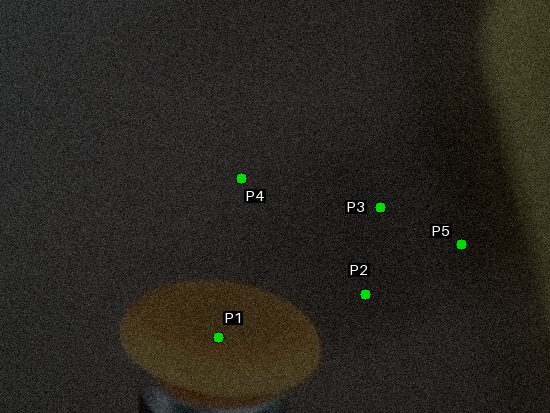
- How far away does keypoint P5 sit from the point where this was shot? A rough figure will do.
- Roughly 27 cm.
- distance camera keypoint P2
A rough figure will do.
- I'd estimate 28 cm.
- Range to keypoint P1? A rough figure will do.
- Roughly 13 cm.
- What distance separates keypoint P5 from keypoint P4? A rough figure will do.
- Straight line: 9 cm.
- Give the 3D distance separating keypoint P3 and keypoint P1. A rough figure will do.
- approx 15 cm
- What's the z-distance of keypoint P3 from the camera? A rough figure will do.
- That's 27 cm.
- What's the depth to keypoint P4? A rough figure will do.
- 26 cm from the camera.
